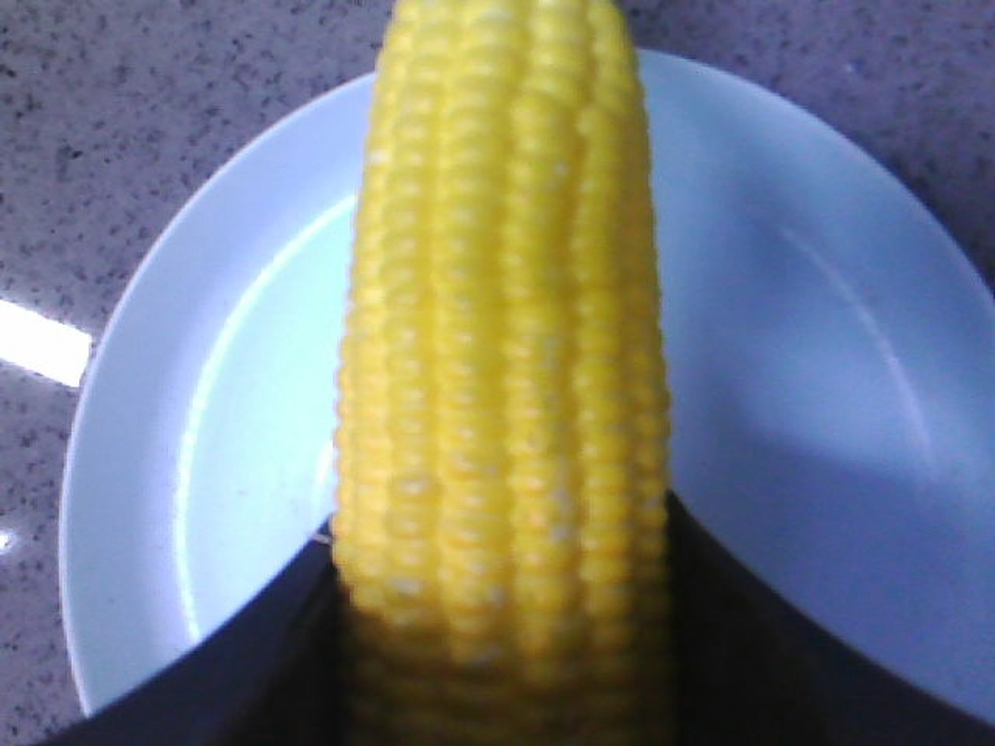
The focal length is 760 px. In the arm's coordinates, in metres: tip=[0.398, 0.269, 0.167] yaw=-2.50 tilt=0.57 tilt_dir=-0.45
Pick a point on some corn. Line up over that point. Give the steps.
Corn: at (506, 358)
Where the gripper would land: (566, 540)
Error right in the picture ≈ 0.008 m (measured parallel to the ground, though from here the point appears left of the landing spot)
Error up in the picture ≈ 0.028 m
Picture right, in the arm's axes = (cos(yaw), sin(yaw)) = (cos(-2.50), sin(-2.50)) = (-0.801, -0.598)
Picture up, in the arm's axes = (-sin(yaw), cos(yaw)) = (0.598, -0.801)
Move = error right · picture right + error up · picture up = 0.008 · (-0.801, -0.598) + 0.028 · (0.598, -0.801) = (0.010, -0.027) m
New position = tip + move = (0.398, 0.269) + (0.010, -0.027) = (0.408, 0.242) m
Distance to move = √(0.010² + (-0.027)²) = 0.029 m
Already lined up (within 0.02 m)? 0.029 ≥ 0.02, so no
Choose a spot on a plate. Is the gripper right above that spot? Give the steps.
Plate: at (824, 390)
Where the gripper would land: (566, 540)
Error right in the picture ≈ 0.050 m
Error up in the picture ≈ 0.028 m
Picture right, in the arm's axes = (cos(yaw), sin(yaw)) = (cos(-2.50), sin(-2.50)) = (-0.801, -0.598)
Picture up, in the arm's axes = (-sin(yaw), cos(yaw)) = (0.598, -0.801)
Move = error right · picture right + error up · picture up = 0.050 · (-0.801, -0.598) + 0.028 · (0.598, -0.801) = (-0.023, -0.052) m
New position = tip + move = (0.398, 0.269) + (-0.023, -0.052) = (0.375, 0.217) m
Distance to move = √((-0.023)² + (-0.052)²) = 0.057 m
Lined up (within 0.02 m)? 0.057 ≥ 0.02, so no
